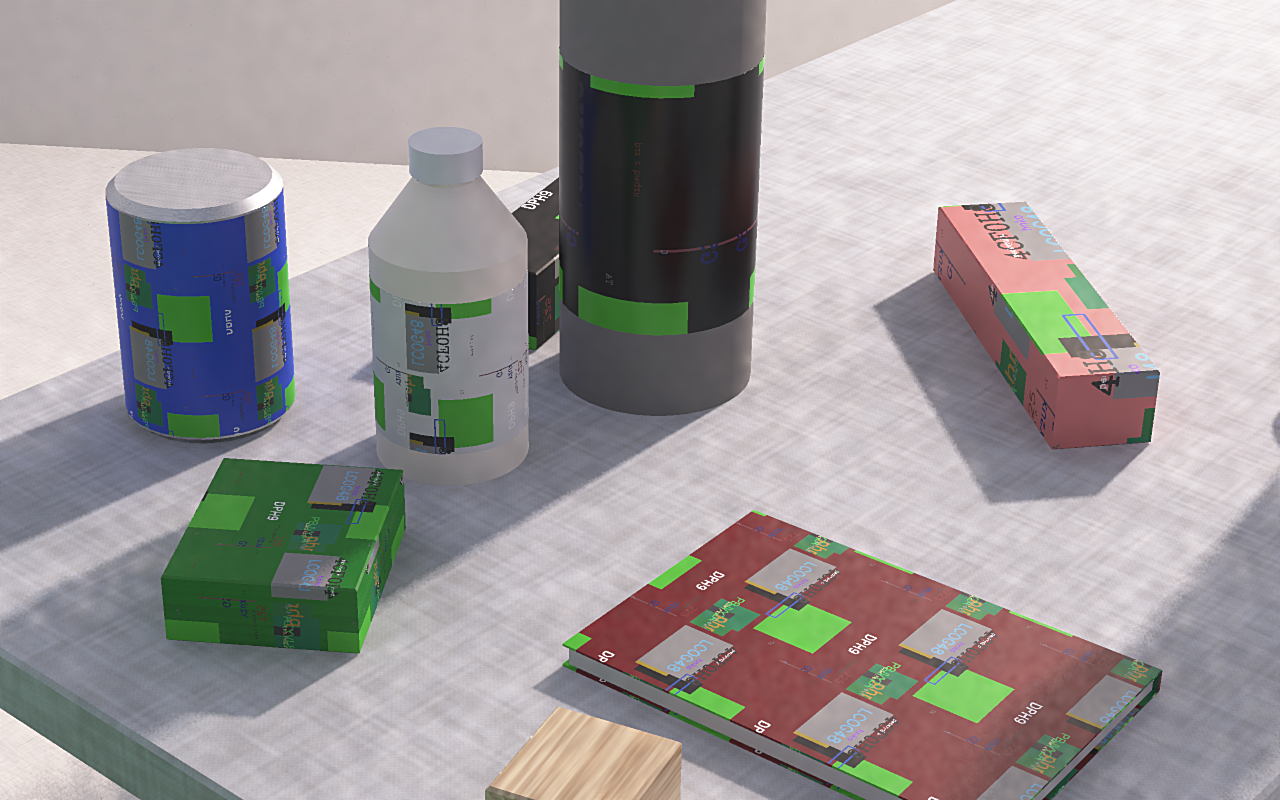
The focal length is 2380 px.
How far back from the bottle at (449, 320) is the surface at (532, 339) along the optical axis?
About 5.7 in.
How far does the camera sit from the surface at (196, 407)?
About 40.0 in.
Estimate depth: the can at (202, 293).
About 39.0 in.
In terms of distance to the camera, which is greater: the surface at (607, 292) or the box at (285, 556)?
The surface at (607, 292).
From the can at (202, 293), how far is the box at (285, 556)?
About 5.9 in.
